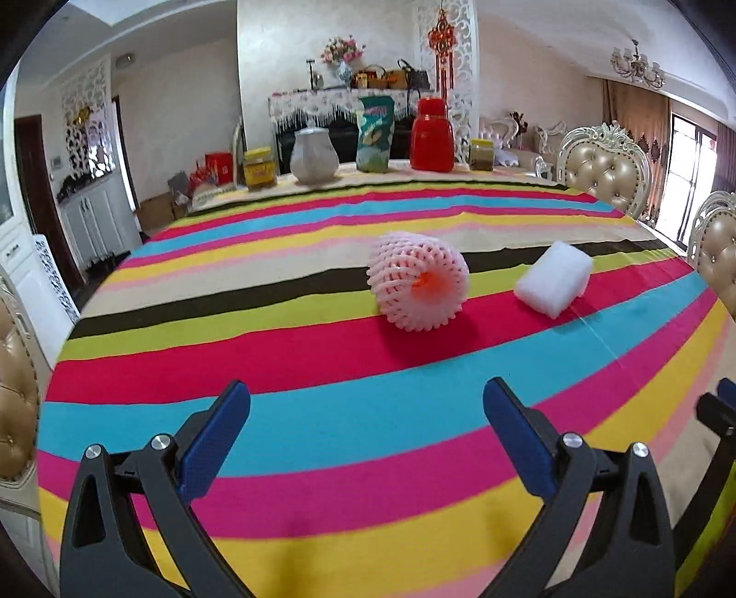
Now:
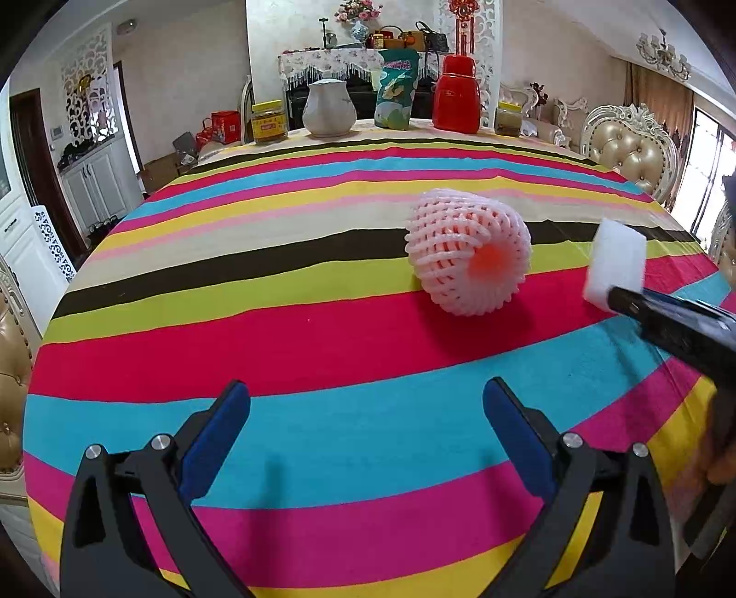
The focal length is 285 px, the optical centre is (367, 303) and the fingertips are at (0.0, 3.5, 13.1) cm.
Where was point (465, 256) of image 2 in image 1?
[406, 284]
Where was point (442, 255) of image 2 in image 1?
[389, 283]
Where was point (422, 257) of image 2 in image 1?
[376, 287]
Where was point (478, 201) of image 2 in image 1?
[418, 240]
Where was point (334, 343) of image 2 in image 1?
[312, 356]
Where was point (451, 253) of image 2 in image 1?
[395, 282]
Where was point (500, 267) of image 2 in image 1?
[440, 291]
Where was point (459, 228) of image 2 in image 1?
[400, 262]
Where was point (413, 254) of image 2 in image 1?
[372, 285]
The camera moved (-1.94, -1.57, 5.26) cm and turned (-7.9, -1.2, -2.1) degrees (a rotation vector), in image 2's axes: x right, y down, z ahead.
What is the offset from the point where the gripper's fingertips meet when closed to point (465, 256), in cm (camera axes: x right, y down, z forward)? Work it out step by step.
In image 1: (406, 284)
Lens distortion: too large to triangulate
Depth ≈ 15.1 cm
Right of the camera ≈ 5.5 cm
Down from the camera ≈ -2.6 cm
Offset = (right, down, depth) - fingertips = (5.5, -2.6, 15.1) - (0.0, 3.5, 13.1) = (5.5, -6.1, 2.0) cm
Between the fingers? no
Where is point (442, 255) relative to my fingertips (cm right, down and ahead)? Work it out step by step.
In image 1: (389, 283)
Lens distortion: small
Without the rotation = (389, 283) rotated by (7.9, 1.2, 2.1) degrees = (397, 244)
Shift in x = 397 - 442 = -45 px
Pixels from centre = 397 - 367 = 30 px
Depth = (focal length · move right - pixels from centre · move ahead) / shift = (285 · (-1.94) - 30 · 5.26) / (-45) = (-552.9 - 157.8) / (-45) = -710.7 / (-45) = 15.8 cm
Right of the camera ≈ 4.3 cm
Down from the camera ≈ -2.8 cm
Offset = (right, down, depth) - fingertips = (4.3, -2.8, 15.8) - (0.0, 3.5, 13.1) = (4.3, -6.3, 2.7) cm
Between the fingers? no
